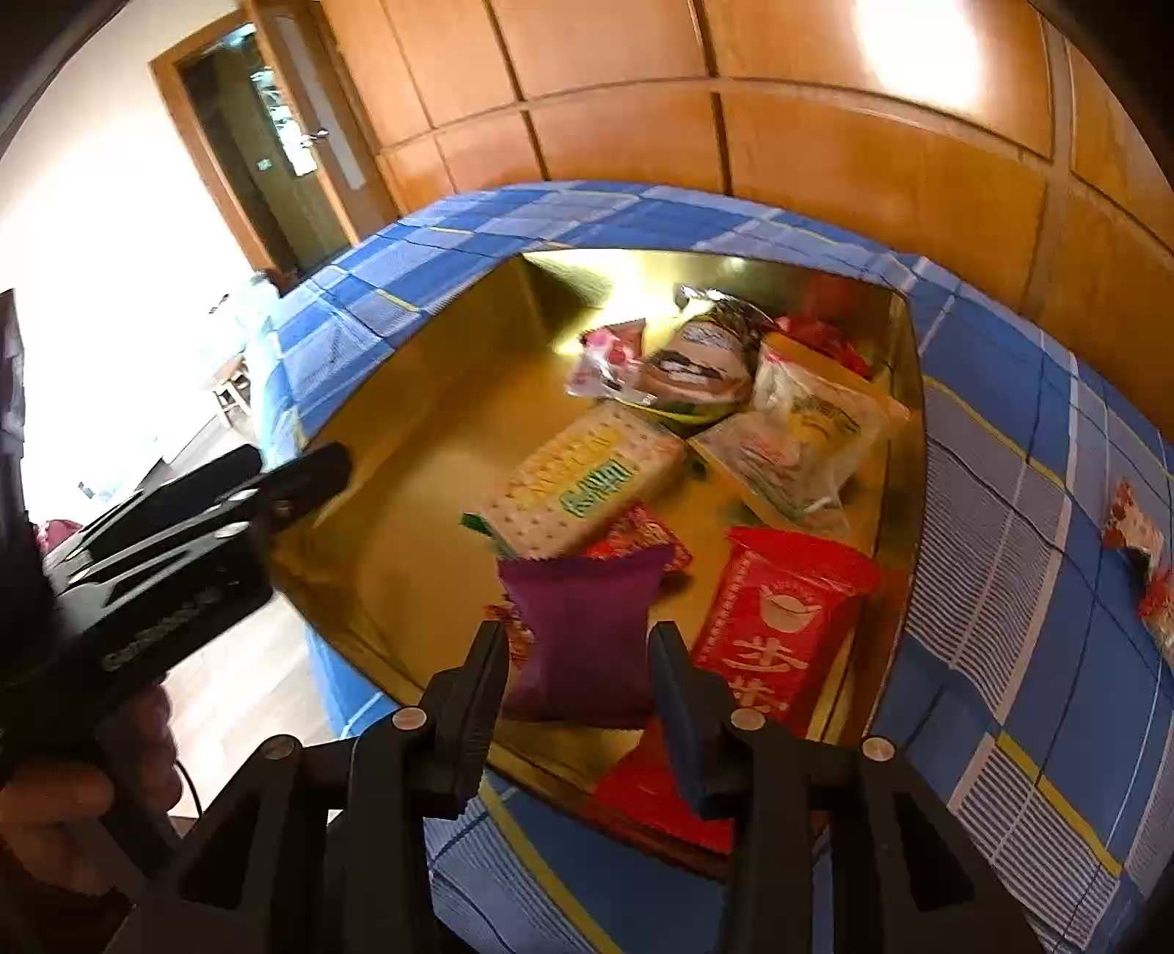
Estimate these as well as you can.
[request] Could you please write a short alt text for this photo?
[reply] Black gripper jaws reach over an open gold box of wrapped snacks on a blue checked cloth.
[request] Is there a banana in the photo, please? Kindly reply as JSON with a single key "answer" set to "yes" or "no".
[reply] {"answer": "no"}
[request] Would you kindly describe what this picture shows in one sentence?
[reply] A gold-coloured box holding assorted packaged snacks sits on a blue plaid cloth beside wooden panelling, with black grippers in the foreground and an open door in the background.
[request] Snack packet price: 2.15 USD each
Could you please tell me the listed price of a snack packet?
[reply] 2.15 USD each
